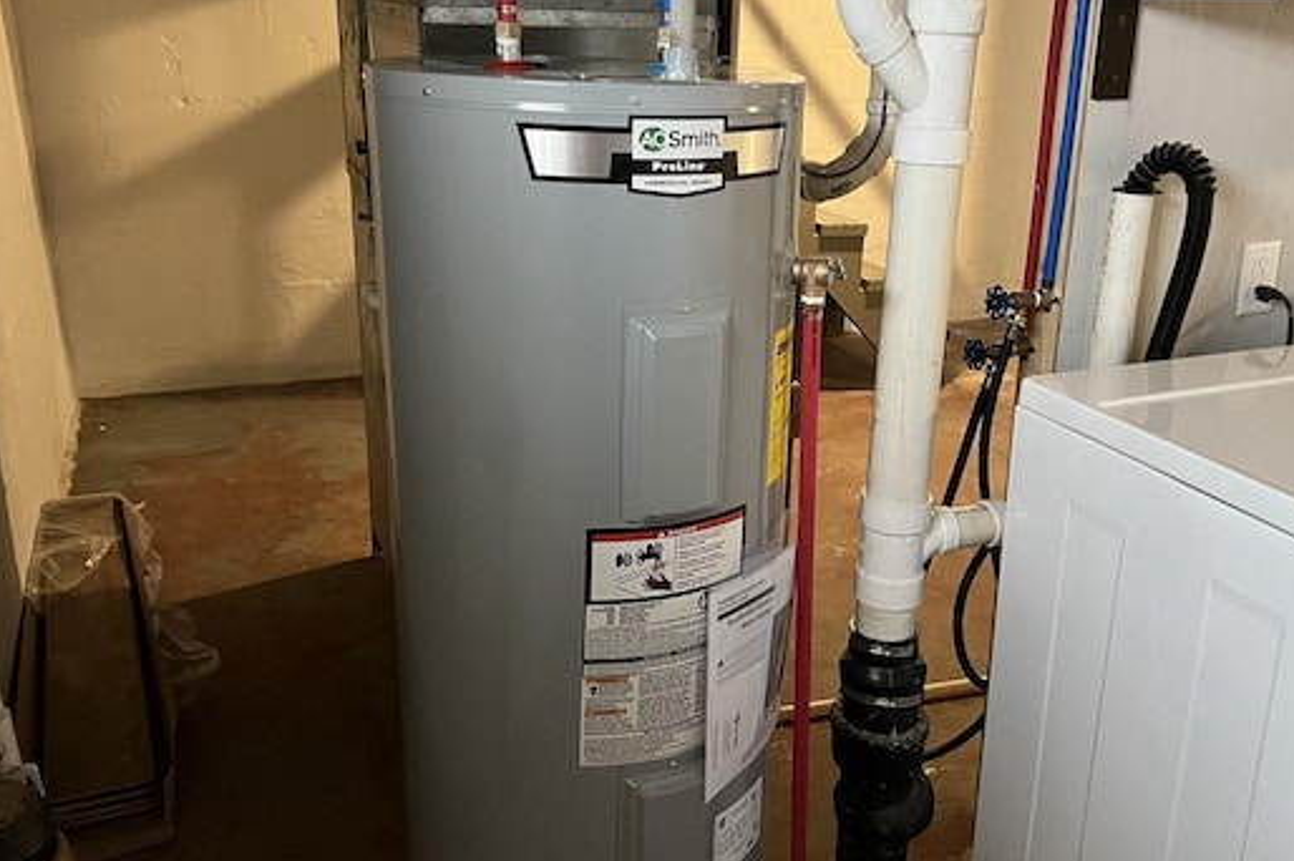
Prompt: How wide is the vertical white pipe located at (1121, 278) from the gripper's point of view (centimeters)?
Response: 6.0 cm.

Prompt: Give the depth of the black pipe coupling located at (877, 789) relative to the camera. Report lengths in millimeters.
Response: 2432 mm.

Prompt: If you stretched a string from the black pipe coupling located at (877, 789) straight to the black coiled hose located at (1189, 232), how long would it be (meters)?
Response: 0.886 m.

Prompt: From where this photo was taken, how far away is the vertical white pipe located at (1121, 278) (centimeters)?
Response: 239.1 cm.

